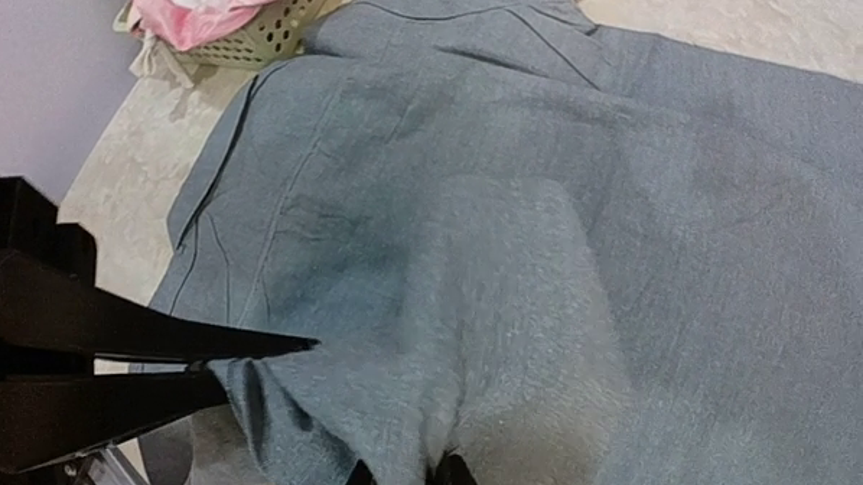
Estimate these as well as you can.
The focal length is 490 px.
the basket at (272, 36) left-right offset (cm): left by 11.5
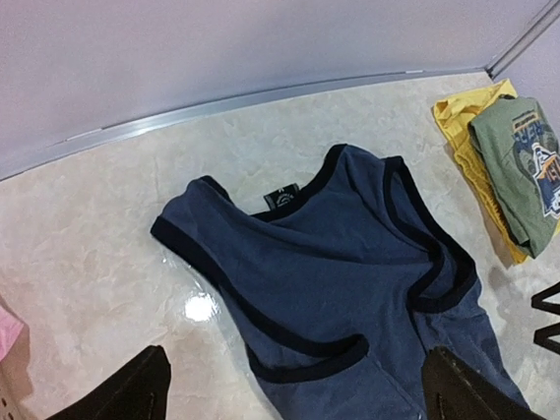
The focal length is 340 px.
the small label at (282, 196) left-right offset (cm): left by 1.4
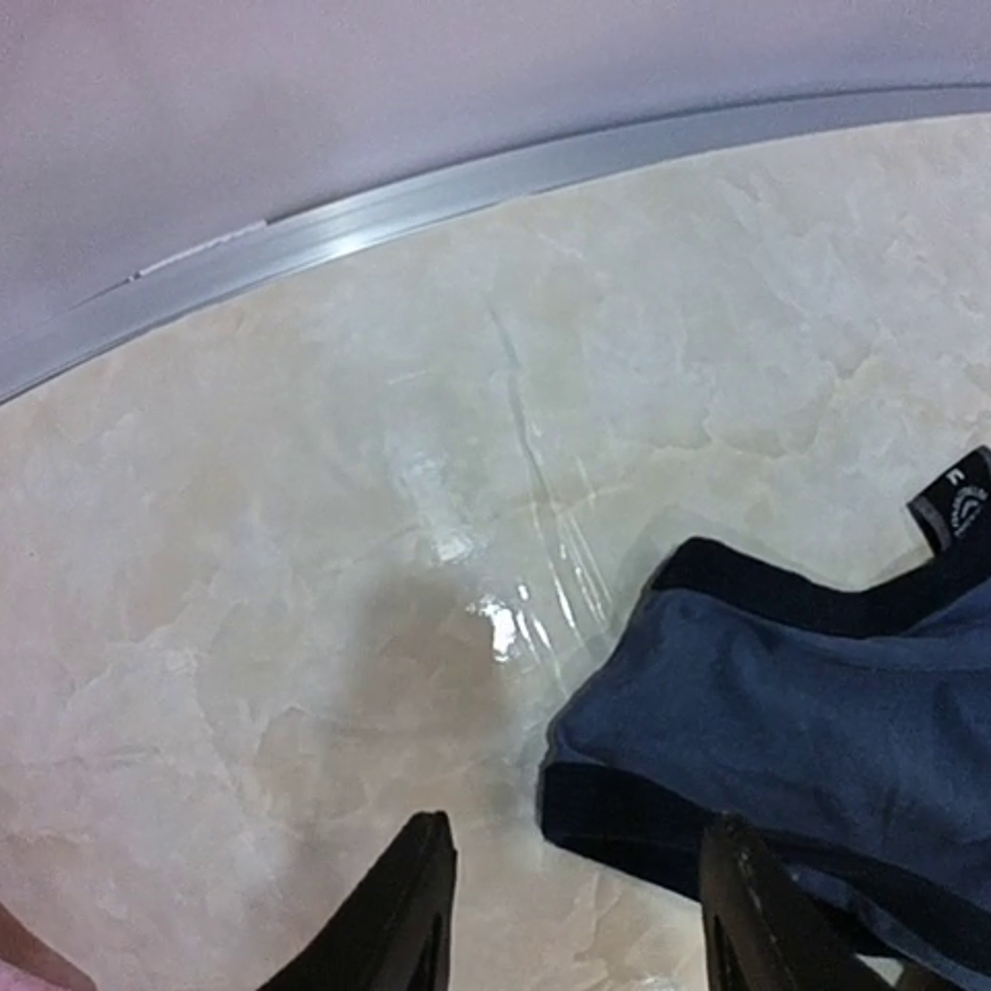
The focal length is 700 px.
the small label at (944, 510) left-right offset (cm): right by 11.2
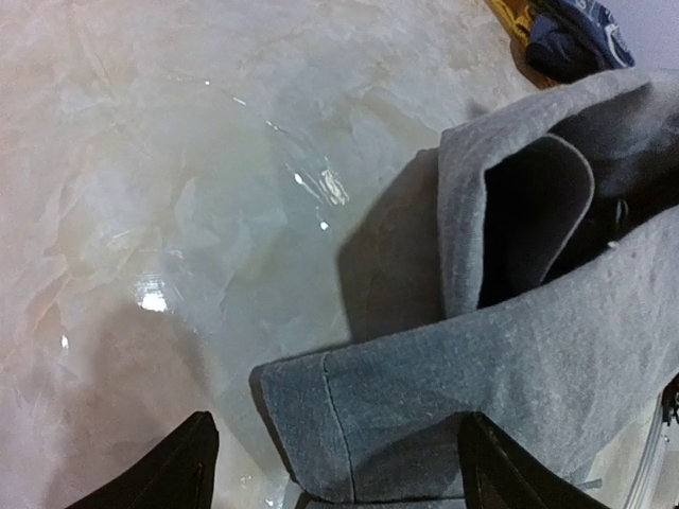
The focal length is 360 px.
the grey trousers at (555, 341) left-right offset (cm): right by 6.5
